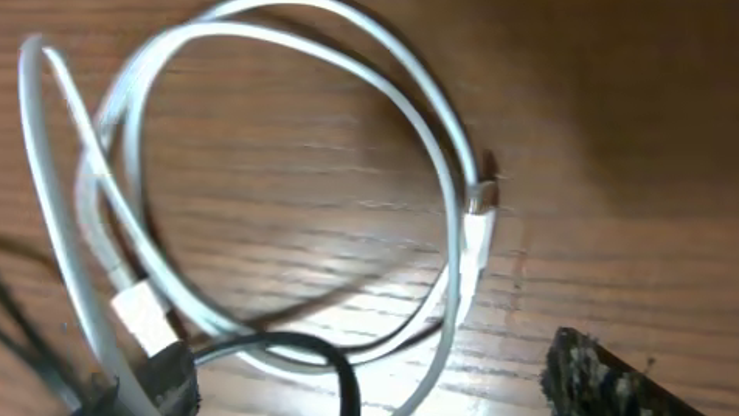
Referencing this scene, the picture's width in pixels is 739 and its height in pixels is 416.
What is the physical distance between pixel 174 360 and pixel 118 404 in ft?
0.049

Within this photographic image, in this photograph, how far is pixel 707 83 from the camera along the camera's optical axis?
4.62 inches

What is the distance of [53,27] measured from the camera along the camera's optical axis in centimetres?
15.5

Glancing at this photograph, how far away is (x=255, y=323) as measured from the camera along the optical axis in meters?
0.165

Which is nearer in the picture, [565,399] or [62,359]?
[565,399]

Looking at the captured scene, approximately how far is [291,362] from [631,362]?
101 millimetres

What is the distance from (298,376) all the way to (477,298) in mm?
65

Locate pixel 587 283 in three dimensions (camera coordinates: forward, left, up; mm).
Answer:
(136, -58, -20)

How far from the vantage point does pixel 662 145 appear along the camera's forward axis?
0.403 ft

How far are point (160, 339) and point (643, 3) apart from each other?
0.175m

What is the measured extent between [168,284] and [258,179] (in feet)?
0.168

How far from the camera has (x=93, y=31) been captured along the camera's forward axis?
0.498 ft

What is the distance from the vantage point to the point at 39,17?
0.155 metres

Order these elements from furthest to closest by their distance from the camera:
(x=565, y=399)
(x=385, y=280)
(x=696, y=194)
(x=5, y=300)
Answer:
(x=5, y=300)
(x=385, y=280)
(x=696, y=194)
(x=565, y=399)

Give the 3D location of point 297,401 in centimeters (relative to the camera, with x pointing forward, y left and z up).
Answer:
(16.8, 2.4, -6.5)

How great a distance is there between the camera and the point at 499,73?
0.128 meters

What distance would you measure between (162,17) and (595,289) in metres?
0.144

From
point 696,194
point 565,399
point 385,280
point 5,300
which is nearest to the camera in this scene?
point 565,399

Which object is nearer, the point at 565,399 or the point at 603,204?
the point at 565,399

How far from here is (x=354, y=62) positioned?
5.31 inches

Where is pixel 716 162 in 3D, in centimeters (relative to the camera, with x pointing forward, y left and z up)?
(12.1, -8.3, 1.1)

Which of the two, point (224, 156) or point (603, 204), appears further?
point (224, 156)

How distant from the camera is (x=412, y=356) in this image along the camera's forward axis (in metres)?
0.154
